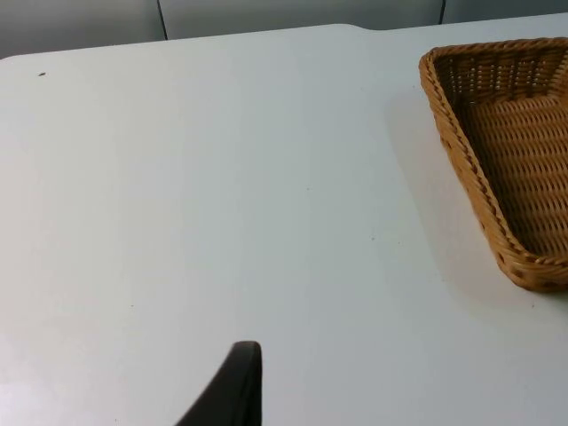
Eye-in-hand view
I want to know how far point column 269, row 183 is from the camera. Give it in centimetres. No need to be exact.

55 centimetres.

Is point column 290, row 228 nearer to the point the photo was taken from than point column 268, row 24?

Yes.

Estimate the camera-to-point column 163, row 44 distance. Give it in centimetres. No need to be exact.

73 centimetres.

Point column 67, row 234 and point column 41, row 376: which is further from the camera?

Point column 67, row 234.

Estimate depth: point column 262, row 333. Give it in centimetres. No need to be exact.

44 centimetres.

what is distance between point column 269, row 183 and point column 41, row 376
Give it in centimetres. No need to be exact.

26 centimetres.

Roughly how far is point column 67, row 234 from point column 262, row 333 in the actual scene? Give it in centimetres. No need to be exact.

21 centimetres.

